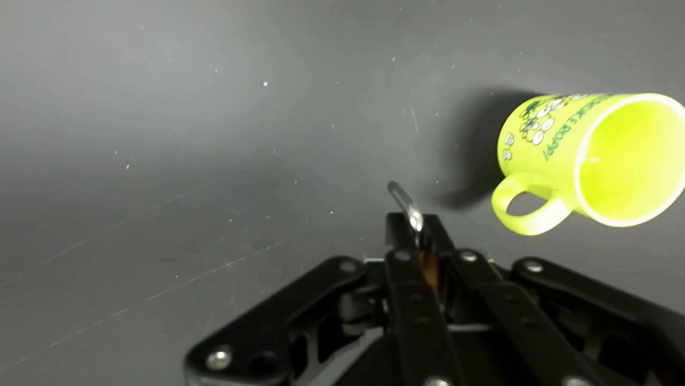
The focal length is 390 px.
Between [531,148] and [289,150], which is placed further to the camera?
[289,150]

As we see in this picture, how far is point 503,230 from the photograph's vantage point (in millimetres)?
362

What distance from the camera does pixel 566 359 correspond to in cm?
7.5

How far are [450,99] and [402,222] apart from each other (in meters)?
0.198

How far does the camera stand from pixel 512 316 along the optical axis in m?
0.092

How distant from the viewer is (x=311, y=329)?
10.1 cm

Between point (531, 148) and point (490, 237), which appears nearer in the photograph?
point (531, 148)

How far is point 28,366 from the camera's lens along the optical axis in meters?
0.325

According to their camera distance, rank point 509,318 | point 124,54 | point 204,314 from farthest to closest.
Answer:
point 204,314 → point 124,54 → point 509,318

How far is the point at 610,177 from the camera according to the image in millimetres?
287

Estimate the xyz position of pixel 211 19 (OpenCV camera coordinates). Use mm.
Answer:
(-96, -126, 282)

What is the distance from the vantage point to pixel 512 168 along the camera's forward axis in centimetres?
31.4

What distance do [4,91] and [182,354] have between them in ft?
0.793

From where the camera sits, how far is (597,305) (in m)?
0.102

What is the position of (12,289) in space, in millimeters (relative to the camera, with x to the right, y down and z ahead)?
(-260, 74, 308)

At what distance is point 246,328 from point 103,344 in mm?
312

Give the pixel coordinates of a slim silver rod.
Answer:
[405,203]

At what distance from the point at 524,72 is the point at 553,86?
0.030 metres
